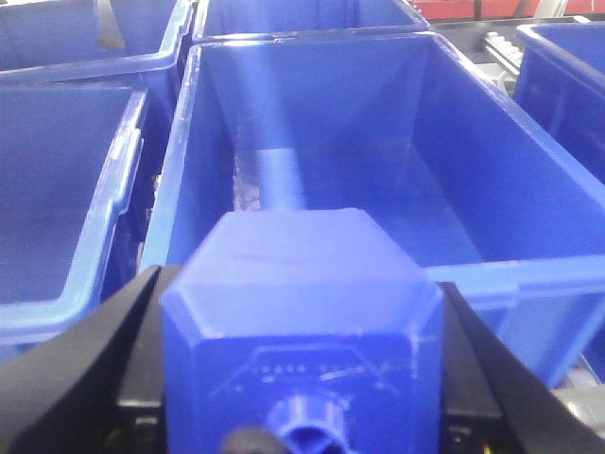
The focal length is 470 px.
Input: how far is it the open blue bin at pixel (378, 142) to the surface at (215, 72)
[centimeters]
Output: 27.6 cm
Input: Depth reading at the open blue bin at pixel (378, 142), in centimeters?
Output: 74.9 cm
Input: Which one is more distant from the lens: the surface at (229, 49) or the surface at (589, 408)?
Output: The surface at (229, 49)
